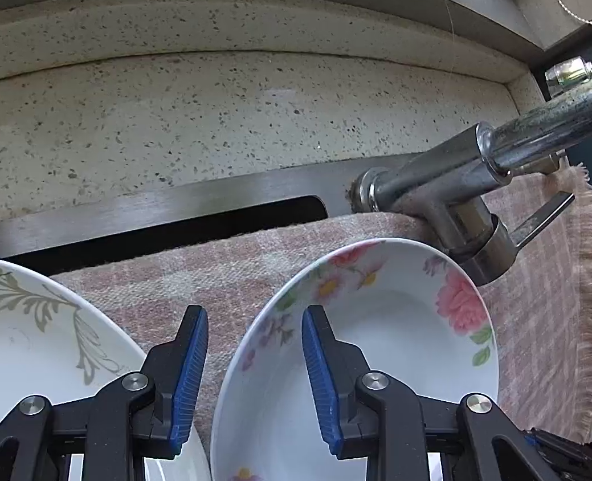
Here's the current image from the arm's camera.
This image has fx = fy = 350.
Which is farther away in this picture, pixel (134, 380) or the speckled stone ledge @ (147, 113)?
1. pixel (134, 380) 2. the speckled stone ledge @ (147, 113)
2
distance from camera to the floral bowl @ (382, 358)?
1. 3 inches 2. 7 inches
2
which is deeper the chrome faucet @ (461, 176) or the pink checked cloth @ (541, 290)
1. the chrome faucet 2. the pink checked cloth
2
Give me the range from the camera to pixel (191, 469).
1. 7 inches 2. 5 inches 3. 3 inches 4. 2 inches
2
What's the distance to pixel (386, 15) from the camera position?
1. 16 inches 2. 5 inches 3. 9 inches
3
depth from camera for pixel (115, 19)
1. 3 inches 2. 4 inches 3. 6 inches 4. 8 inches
3
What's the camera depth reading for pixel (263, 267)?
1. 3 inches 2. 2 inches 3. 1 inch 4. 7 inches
4
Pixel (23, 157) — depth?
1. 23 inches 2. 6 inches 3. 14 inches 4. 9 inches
2
